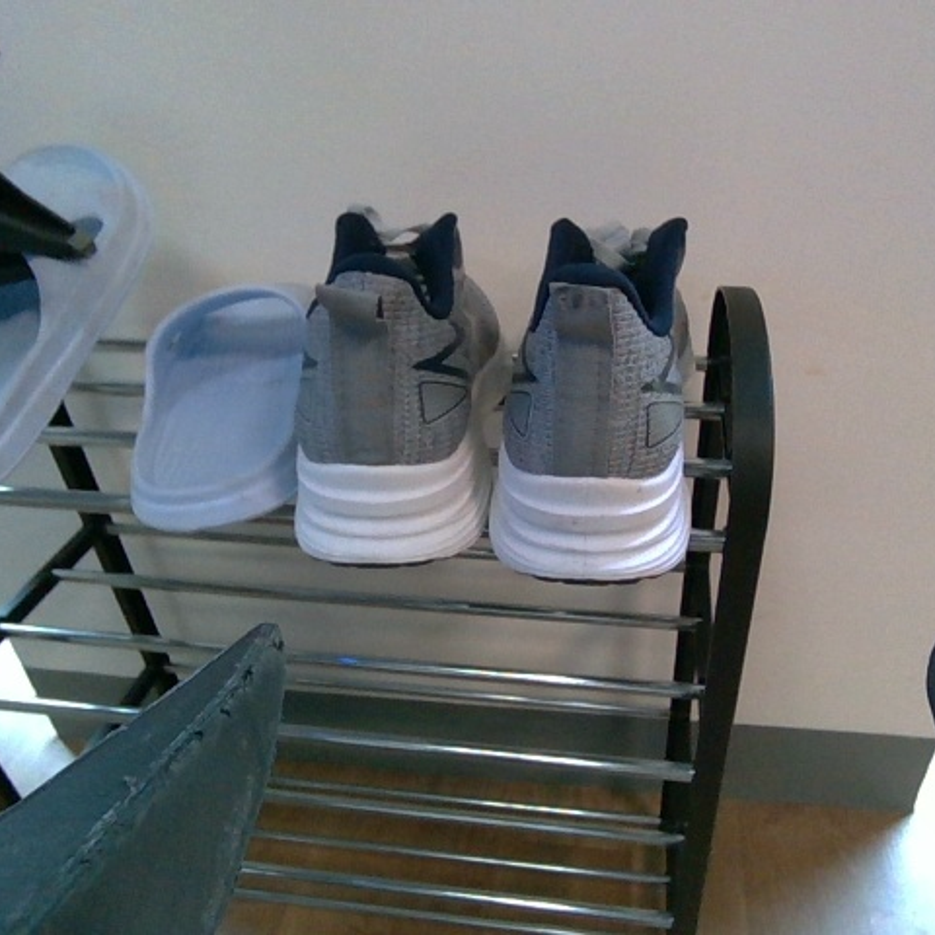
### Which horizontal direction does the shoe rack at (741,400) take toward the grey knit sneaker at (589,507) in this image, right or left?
left

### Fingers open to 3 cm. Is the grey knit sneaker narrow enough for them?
no

